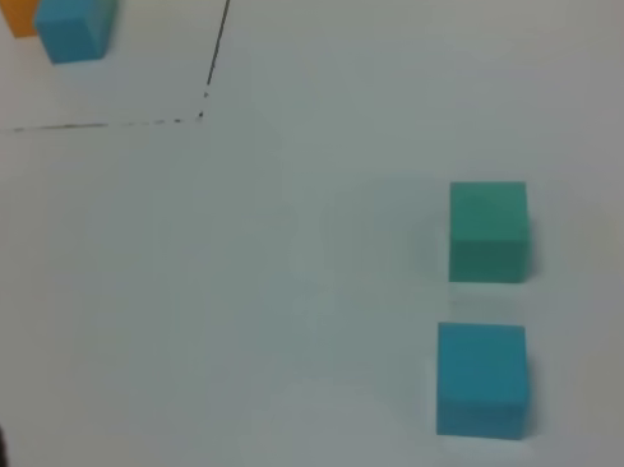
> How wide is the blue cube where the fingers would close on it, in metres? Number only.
0.040
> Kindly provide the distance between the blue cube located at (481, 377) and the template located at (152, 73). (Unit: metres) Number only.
0.358
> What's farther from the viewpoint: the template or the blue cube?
template
